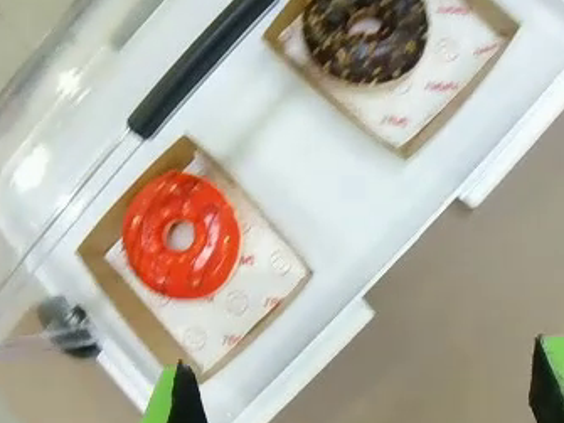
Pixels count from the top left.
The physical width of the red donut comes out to 0.092 m.
